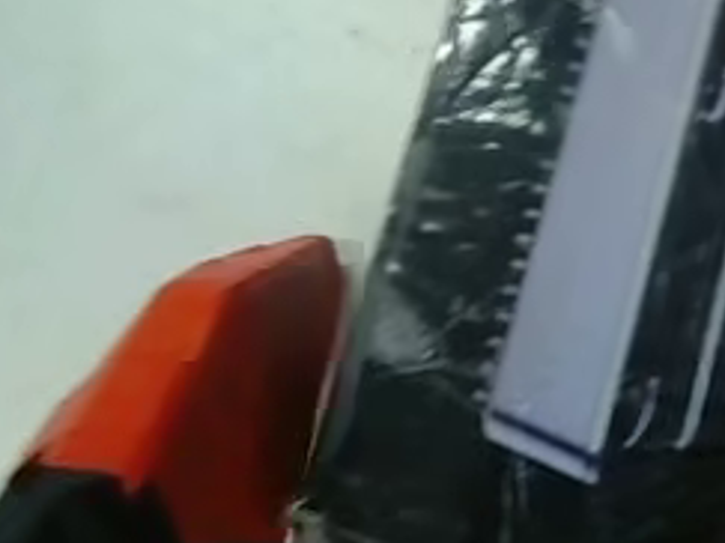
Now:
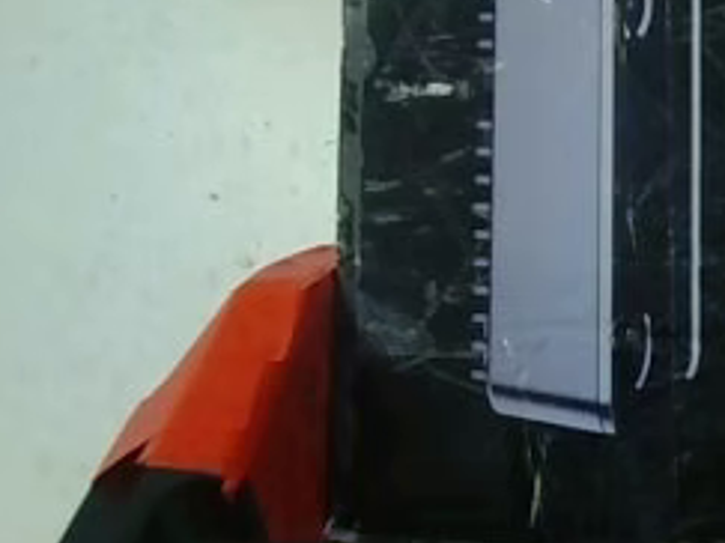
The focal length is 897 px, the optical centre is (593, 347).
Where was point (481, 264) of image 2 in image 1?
moved
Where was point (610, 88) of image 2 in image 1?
moved
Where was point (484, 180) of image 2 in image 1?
moved
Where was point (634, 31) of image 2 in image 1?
moved
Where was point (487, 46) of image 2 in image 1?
moved
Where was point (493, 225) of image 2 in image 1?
moved
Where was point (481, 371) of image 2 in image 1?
moved
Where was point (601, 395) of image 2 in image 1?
moved
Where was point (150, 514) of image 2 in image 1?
on the gripper
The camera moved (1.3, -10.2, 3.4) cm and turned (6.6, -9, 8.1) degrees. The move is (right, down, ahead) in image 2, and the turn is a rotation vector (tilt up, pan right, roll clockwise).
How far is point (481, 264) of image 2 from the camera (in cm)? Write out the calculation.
Same point in image 1: it moved, so can't triangulate
Depth by eye ≈ 10.4 cm
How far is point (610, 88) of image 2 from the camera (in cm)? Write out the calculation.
Same point in image 1: it moved, so can't triangulate
Depth by eye ≈ 10.3 cm
